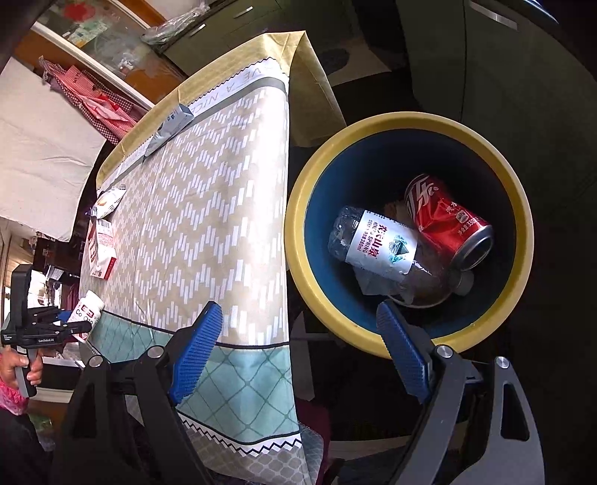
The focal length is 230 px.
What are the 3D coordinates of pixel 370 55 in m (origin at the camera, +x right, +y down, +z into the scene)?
(0.503, -1.295, 1.098)

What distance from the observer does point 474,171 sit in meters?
0.171

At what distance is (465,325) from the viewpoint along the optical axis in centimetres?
13.8

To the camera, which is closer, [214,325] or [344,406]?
[214,325]

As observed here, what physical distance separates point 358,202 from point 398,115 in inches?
4.95

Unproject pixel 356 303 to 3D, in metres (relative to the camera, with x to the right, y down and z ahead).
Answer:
(0.070, 0.066, 0.254)

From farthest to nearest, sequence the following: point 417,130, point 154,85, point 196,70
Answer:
point 196,70 > point 154,85 > point 417,130

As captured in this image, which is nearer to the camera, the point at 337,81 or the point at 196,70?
the point at 337,81

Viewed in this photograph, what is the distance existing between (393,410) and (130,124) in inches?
75.43

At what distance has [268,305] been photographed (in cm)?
16.6

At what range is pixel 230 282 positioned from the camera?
6.52 inches

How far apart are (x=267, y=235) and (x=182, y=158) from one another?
180mm

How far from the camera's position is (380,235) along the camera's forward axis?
0.223 m

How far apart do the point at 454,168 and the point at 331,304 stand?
0.191m

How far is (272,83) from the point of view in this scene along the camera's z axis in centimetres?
22.6

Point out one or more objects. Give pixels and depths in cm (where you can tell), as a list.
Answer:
- clear water bottle (376,246)
- grey carton (172,126): 27.5 cm
- yellow-rimmed blue bin (519,209)
- red cola can (447,219): 18.1 cm

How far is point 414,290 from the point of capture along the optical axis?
263mm

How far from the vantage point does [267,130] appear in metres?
0.206
